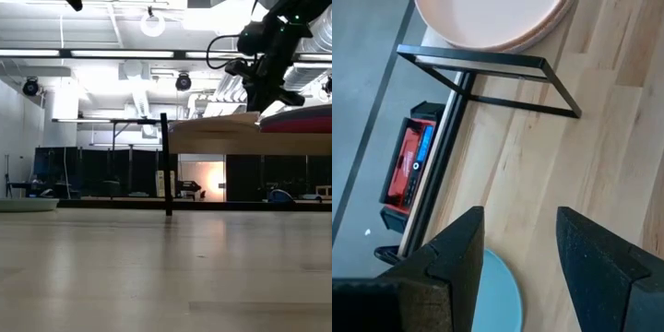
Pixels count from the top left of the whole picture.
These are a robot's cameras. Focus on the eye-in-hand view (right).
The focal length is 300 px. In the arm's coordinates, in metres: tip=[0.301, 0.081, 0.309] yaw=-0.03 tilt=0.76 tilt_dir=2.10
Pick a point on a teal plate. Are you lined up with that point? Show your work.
Teal plate: pixel (500, 293)
Spot straight below the gripper: (618, 243)
Offset right in the image ≈ -0.168 m
Offset up in the image ≈ -0.068 m
Image right, in the arm's axes = (cos(yaw), sin(yaw)) = (cos(-0.03), sin(-0.03)) = (1.000, -0.030)
Image up, in the arm's axes = (-sin(yaw), cos(yaw)) = (0.030, 1.000)
Move = offset right × image right + offset up × image up = -0.168 × (1.000, -0.030) + (-0.068) × (0.030, 1.000) = (-0.170, -0.063) m
New position = tip + move = (0.301, 0.081) + (-0.170, -0.063) = (0.131, 0.018) m
Length of the move = √((-0.170)² + (-0.063)²) = 0.181 m
Lined up (within 0.02 m)? 0.181 ≥ 0.02, so no
